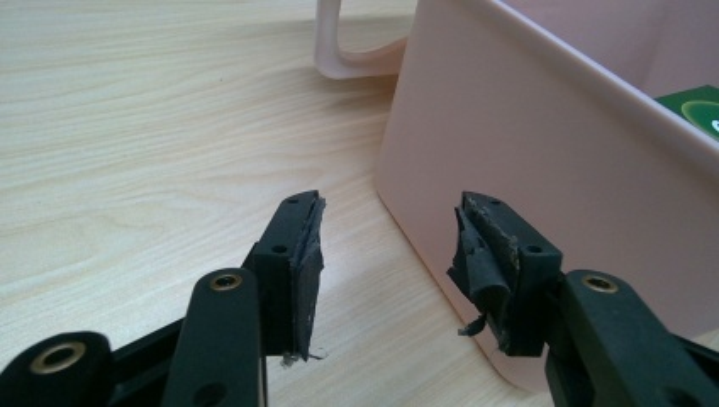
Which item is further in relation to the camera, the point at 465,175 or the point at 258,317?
the point at 465,175

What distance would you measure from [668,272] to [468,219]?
54mm

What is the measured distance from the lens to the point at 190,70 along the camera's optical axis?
0.28m

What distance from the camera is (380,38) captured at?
0.37m

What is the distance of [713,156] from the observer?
0.256 feet

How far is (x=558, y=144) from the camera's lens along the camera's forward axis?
0.11 m

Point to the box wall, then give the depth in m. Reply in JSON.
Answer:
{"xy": [543, 160], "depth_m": 0.116}

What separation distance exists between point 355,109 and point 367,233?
0.12 m

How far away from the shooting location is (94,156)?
211 mm

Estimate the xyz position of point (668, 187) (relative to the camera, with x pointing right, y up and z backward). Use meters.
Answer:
(0.075, 0.004, -0.088)

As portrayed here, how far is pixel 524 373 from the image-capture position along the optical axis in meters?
0.15

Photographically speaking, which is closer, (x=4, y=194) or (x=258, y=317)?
(x=258, y=317)

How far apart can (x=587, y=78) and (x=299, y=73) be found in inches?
9.71

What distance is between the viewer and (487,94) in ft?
0.41

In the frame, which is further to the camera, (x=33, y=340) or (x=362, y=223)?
(x=362, y=223)

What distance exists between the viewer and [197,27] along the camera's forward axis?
1.066 feet

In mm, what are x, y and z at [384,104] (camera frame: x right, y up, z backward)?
(19, 80, -295)

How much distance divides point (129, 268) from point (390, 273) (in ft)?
0.41
